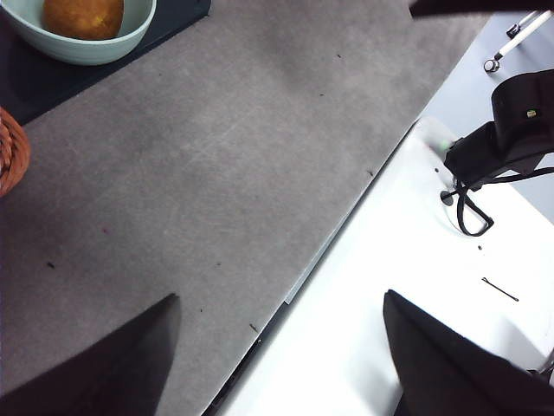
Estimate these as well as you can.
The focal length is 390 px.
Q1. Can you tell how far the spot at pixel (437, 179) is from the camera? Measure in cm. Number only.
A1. 48.5

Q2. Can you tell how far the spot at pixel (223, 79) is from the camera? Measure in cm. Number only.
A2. 40.4

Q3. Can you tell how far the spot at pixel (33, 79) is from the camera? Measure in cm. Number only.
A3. 32.0

